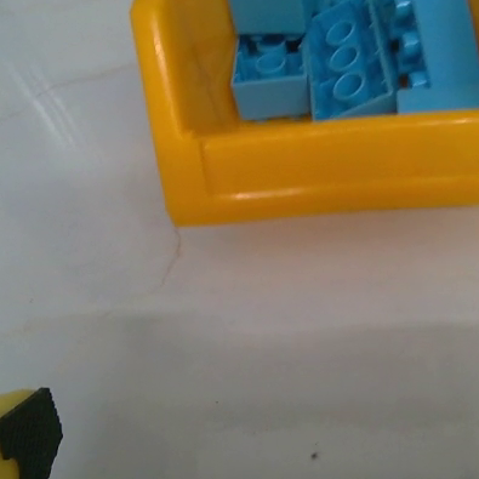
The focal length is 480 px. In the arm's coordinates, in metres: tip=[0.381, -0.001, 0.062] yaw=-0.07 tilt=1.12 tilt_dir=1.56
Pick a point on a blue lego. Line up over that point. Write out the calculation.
Blue lego: pixel (269, 84)
Spot straight below the gripper: (312, 469)
Offset right in the image ~ -0.009 m
Offset up in the image ~ 0.146 m
Image right, in the arm's axes = (cos(yaw), sin(yaw)) = (cos(-0.07), sin(-0.07)) = (0.998, -0.070)
Image up, in the arm's axes = (-sin(yaw), cos(yaw)) = (0.070, 0.998)
Move = offset right * image right + offset up * image up = -0.009 * (0.998, -0.070) + 0.146 * (0.070, 0.998) = (0.001, 0.146) m
New position = tip + move = (0.381, -0.001) + (0.001, 0.146) = (0.382, 0.145) m
Distance to move = sqrt(0.001**2 + 0.146**2) = 0.146 m
Lined up already (within 0.02 m)? 0.146 >= 0.02, so no
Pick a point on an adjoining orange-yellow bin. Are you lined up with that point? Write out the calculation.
Adjoining orange-yellow bin: pixel (228, 170)
Spot straight below the gripper: (312, 469)
Offset right in the image ~ -0.020 m
Offset up in the image ~ 0.079 m
Image right, in the arm's axes = (cos(yaw), sin(yaw)) = (cos(-0.07), sin(-0.07)) = (0.998, -0.070)
Image up, in the arm's axes = (-sin(yaw), cos(yaw)) = (0.070, 0.998)
Move = offset right * image right + offset up * image up = -0.020 * (0.998, -0.070) + 0.079 * (0.070, 0.998) = (-0.014, 0.080) m
New position = tip + move = (0.381, -0.001) + (-0.014, 0.080) = (0.367, 0.079) m
Distance to move = sqrt((-0.014)**2 + 0.080**2) = 0.081 m
Lined up (within 0.02 m)? 0.081 >= 0.02, so no
